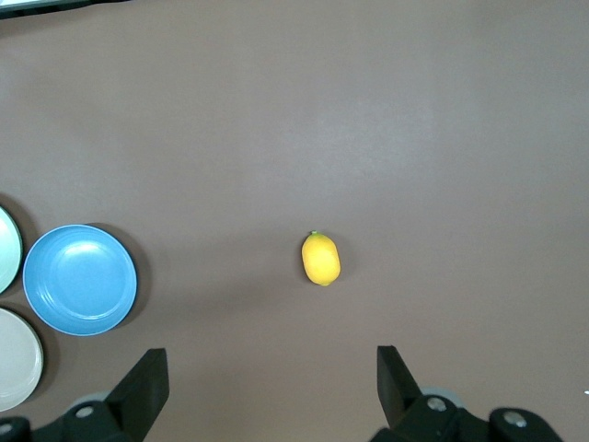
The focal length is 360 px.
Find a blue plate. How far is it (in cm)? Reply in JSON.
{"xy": [78, 273], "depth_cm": 62.8}
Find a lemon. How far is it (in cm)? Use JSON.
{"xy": [319, 252], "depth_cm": 57.5}
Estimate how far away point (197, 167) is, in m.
0.618
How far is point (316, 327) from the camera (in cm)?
64.2
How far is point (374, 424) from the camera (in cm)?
65.8
